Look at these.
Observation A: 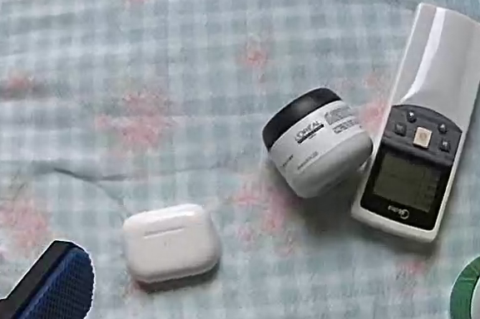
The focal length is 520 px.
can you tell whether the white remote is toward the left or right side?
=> right
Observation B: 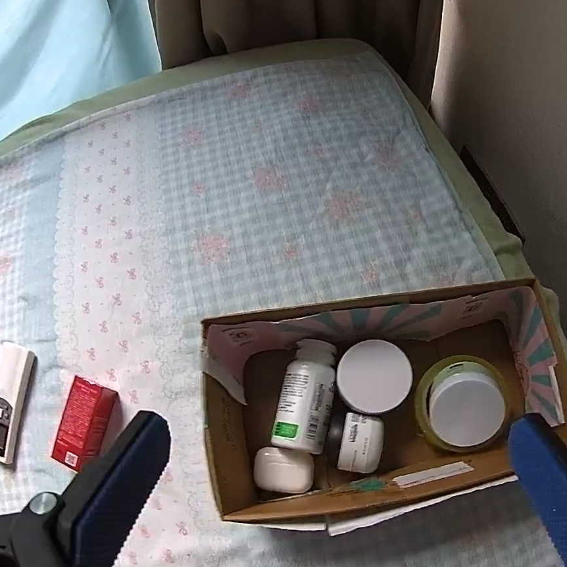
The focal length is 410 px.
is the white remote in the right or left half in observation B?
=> left
